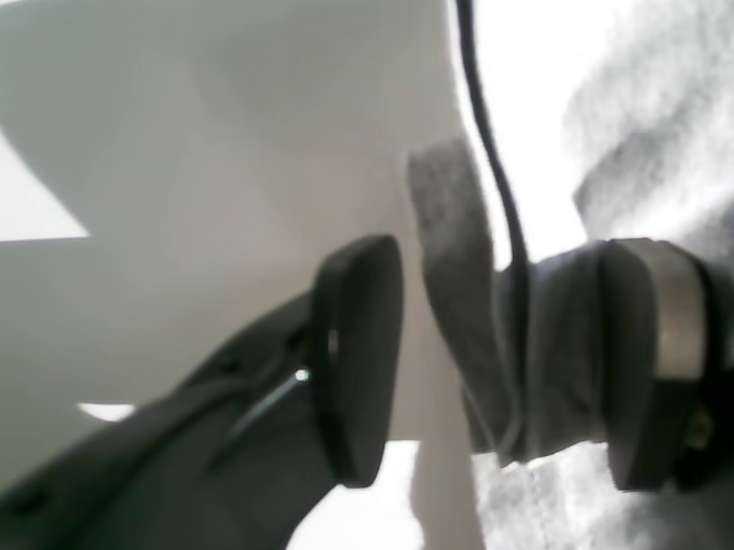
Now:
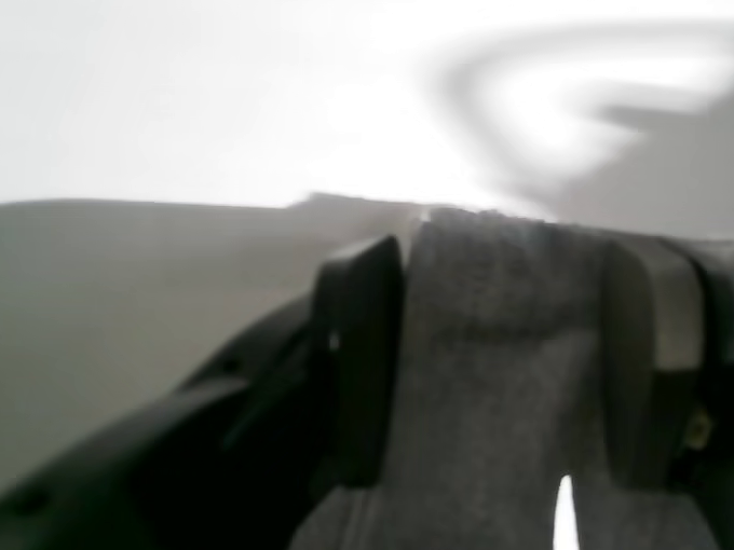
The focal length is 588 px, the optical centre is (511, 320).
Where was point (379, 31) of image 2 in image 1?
out of view
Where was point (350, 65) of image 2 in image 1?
out of view
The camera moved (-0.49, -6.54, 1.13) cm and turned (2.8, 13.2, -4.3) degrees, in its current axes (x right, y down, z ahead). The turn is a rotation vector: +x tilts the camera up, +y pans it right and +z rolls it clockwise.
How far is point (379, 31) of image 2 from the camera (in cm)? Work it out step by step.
Match in image 1: out of view, so can't triangulate
Depth by eye ≈ 13.2 cm
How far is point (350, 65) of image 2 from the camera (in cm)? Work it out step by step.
Match in image 1: out of view, so can't triangulate
Depth by eye ≈ 13.1 cm
